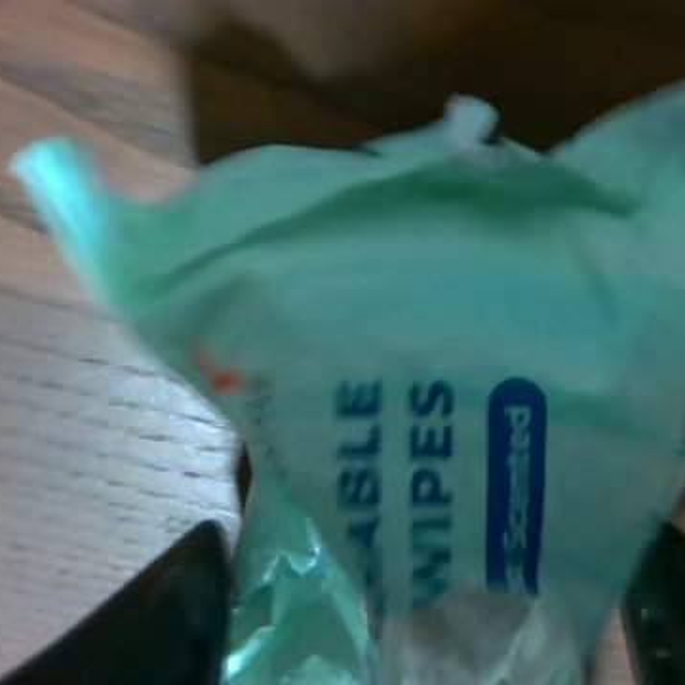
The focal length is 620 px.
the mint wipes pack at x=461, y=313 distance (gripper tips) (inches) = 1.7
